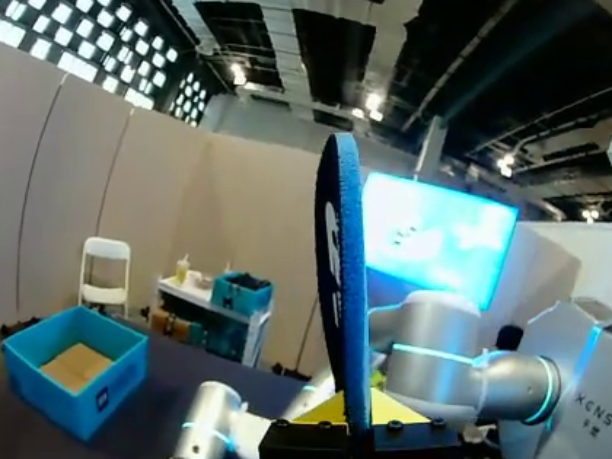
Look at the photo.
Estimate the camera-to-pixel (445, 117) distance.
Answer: 6.19 meters
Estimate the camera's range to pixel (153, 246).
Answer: 2.62 meters
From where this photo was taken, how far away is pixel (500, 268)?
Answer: 1.48 meters
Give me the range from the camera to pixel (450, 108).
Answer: 5.77 meters
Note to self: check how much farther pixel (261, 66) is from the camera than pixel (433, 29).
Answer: 3.01 meters
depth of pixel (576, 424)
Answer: 0.21 meters
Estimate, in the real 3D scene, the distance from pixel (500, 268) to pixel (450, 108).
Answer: 5.52 meters
